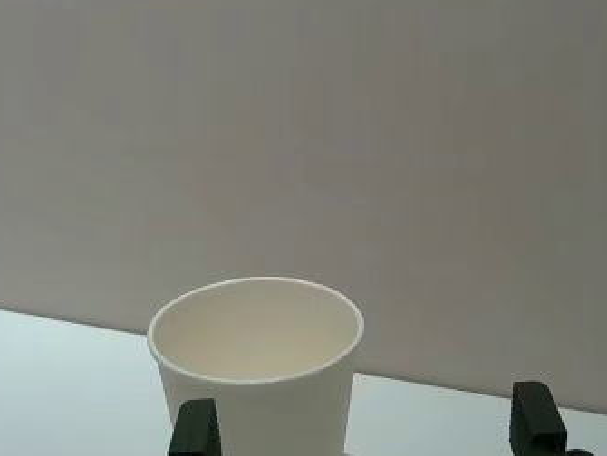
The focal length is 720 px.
Tell which is farther away: point (279, 353) or point (87, 169). point (87, 169)
does point (459, 348) exceed 30 centimeters in distance from the camera yes
From the camera, how far is point (153, 51) (cm)? 43.8
What distance separates point (546, 266) from the camera (cm)? 39.7
What's the straight distance from point (87, 169) over to point (153, 51) (cm)? 9.9
